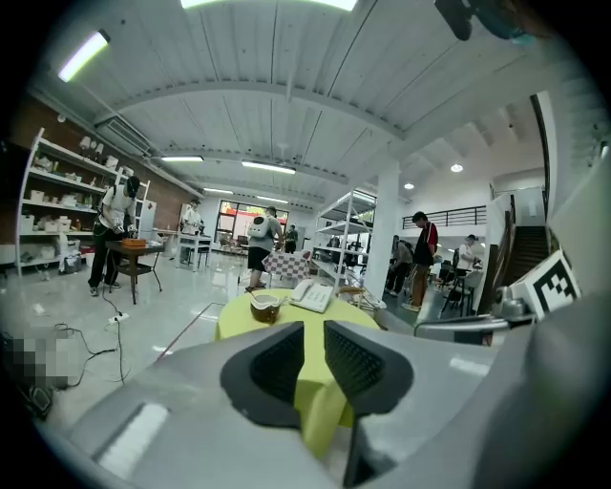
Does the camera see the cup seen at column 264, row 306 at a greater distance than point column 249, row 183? nope
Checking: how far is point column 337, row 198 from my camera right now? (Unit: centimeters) 398.5 cm
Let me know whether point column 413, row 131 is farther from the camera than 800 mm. yep
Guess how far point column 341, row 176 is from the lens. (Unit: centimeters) 313.5 cm
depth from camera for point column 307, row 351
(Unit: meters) 0.323 m
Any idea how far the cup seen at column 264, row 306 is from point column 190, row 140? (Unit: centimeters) 380.6 cm
